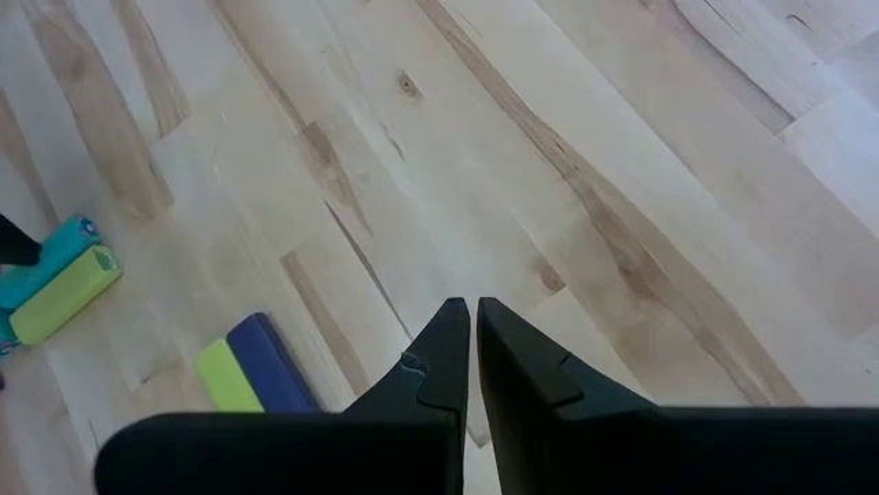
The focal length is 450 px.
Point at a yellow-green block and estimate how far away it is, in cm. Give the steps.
Location: (92, 272)
Opposite edges: (52, 280), (78, 311)
Span in pixels = sqrt((78 - 52)^2 + (311 - 280)^2) = 40 px
Actual span: about 2.7 cm
Distance from the camera = focal length * actual span / span in pixels = 450 * 2.7 / 40 = 30.4 cm
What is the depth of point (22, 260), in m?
0.287
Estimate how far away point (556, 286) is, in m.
0.241
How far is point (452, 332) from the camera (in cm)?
8.5
